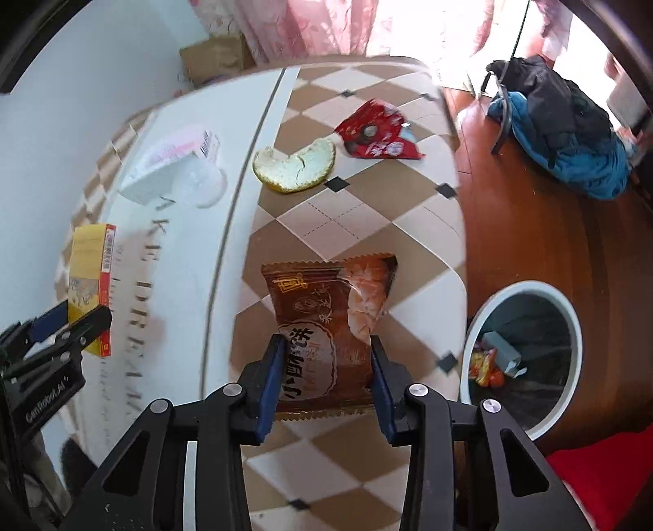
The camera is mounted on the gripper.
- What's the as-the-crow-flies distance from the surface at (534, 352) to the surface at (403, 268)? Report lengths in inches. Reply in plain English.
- That's roughly 17.0 inches.
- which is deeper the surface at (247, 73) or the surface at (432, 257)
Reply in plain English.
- The surface at (247, 73) is more distant.
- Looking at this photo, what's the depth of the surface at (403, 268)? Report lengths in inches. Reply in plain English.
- Maybe 6.0 inches.
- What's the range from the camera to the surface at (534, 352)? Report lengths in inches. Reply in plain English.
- About 13.6 inches from the camera.
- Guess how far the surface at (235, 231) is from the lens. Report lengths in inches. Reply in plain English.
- About 7.2 inches from the camera.
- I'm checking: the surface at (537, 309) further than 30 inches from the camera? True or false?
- false
